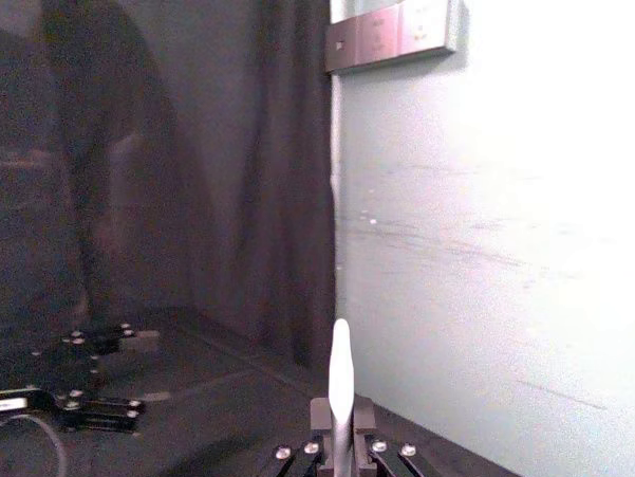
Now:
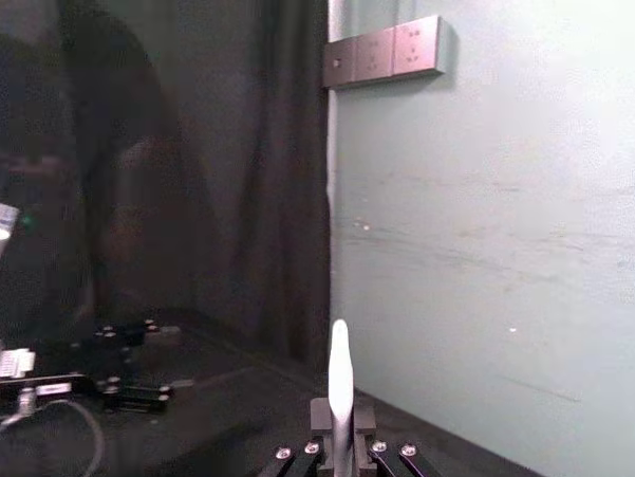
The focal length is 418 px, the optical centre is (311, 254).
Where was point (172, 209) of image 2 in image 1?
[167, 204]
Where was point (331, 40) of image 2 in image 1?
[333, 21]
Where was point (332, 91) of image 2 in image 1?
[335, 76]
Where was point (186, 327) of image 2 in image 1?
[178, 329]
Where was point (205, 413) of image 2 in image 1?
[190, 423]
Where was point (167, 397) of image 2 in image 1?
[137, 413]
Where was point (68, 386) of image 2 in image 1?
[23, 401]
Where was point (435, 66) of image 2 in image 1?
[446, 44]
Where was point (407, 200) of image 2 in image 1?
[415, 191]
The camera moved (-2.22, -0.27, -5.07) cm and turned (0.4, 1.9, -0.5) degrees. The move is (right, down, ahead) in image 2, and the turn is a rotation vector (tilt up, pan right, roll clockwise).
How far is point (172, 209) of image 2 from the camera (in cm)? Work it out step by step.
Same point in image 1: (167, 204)
Lens distortion: small
Without the rotation = (167, 204) rotated by (-0.4, -1.9, 0.5) degrees = (152, 205)
Shift in x = 152 - 172 = -20 px
Pixels from centre = 152 - 311 = -159 px
Depth = (focal length * move right - pixels from centre * move ahead) / shift = (418 * (-2.22) - (-159) * (-5.07)) / (-20) = (-927.96 - 806.13) / (-20) = -1734.09 / (-20) = 86.7 cm
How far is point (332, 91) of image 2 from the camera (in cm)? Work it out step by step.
Same point in image 1: (335, 76)
Lens distortion: small
Without the rotation = (335, 76) rotated by (-0.4, -1.9, 0.5) degrees = (323, 80)
Shift in y = 80 - 91 = -11 px
Pixels from centre = 80 - 254 = -174 px
Depth = (focal length * move down - pixels from centre * move ahead) / shift = (418 * (-0.27) - (-174) * (-5.07)) / (-11) = (-112.86 - 882.18) / (-11) = -995.04 / (-11) = 90.5 cm
